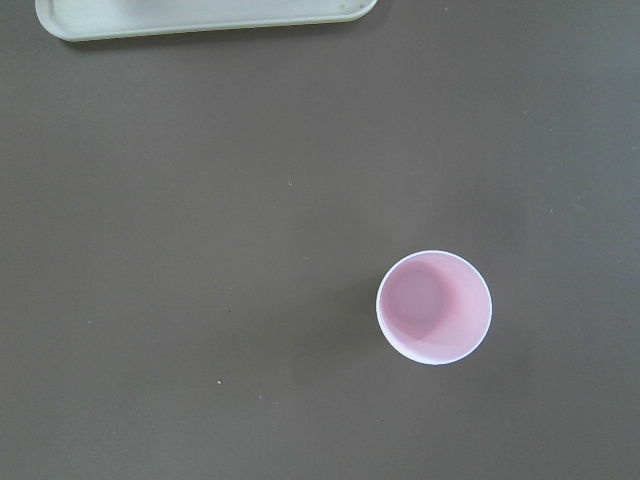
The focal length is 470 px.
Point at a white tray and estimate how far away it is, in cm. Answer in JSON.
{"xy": [74, 20], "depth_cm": 40.9}
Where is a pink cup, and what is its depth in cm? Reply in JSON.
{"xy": [434, 299], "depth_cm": 39.0}
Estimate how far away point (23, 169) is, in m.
0.41
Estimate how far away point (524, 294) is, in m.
0.39
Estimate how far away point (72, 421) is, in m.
0.40
